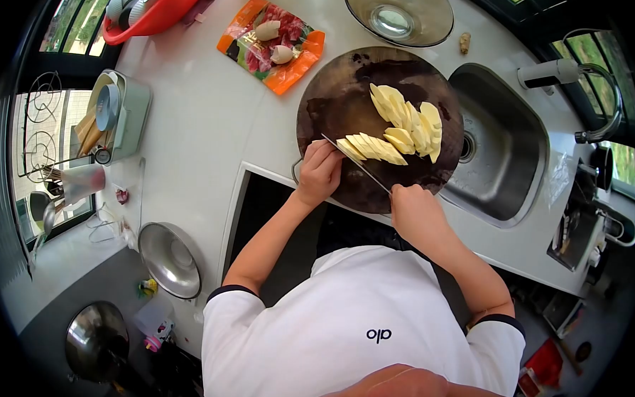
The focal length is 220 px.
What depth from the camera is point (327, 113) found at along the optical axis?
383 millimetres

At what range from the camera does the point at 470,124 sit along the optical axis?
0.574 meters

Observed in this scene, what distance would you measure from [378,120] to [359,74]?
96 millimetres

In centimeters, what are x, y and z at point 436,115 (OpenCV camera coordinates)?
(22.4, -15.5, 34.7)

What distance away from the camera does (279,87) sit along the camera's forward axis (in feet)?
1.303

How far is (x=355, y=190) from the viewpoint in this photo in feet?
1.378

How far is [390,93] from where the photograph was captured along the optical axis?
34.8cm

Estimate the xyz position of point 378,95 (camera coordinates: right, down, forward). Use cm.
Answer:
(10.9, -18.4, 35.0)

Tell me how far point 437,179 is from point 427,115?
132mm

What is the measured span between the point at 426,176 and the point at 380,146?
12.4cm

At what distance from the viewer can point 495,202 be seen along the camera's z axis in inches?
23.10

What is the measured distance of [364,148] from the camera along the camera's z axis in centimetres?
36.8

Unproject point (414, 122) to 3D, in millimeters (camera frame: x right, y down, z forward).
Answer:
(170, -133, 343)

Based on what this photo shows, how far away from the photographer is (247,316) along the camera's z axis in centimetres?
26.3

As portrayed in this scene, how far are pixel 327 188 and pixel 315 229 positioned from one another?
0.969 feet

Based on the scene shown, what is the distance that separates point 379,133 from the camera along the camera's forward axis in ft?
1.247

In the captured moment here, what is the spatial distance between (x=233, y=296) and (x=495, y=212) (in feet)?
2.704

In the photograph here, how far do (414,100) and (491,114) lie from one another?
484 mm
